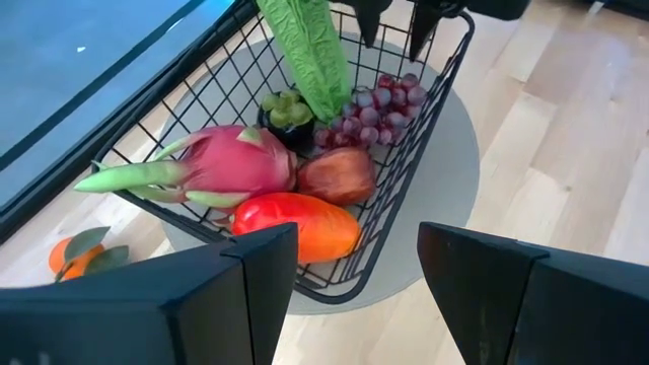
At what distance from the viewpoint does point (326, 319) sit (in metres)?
0.295

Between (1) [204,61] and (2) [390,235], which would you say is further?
(1) [204,61]

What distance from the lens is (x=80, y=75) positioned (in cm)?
175.0

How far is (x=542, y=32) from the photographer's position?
0.461 m

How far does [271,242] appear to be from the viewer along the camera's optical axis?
3.12 inches

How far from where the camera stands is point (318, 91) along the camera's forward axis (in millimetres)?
316

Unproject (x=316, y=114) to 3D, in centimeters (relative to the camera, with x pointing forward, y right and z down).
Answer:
(33.1, -1.0, -7.2)

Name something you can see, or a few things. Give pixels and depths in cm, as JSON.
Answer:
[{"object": "red-orange mango", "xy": [323, 229], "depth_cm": 25.1}, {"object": "pink dragon fruit", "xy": [228, 162], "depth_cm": 24.9}, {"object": "dark red round fruit", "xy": [337, 174], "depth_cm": 28.7}, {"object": "long green leafy stalk", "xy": [309, 52], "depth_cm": 30.3}]

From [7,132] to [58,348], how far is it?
7.187 feet

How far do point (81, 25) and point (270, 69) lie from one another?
2.197 meters

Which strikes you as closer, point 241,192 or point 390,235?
point 241,192

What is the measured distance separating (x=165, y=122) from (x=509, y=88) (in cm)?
43.9

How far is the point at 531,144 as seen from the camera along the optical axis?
0.376 metres

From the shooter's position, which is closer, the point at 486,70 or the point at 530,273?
the point at 530,273

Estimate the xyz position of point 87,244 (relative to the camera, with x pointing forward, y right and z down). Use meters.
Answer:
(0.309, -0.228, 0.056)

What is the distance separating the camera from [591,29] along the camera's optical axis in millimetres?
458

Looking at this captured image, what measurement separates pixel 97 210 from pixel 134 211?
43 mm

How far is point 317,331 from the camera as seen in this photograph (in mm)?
291
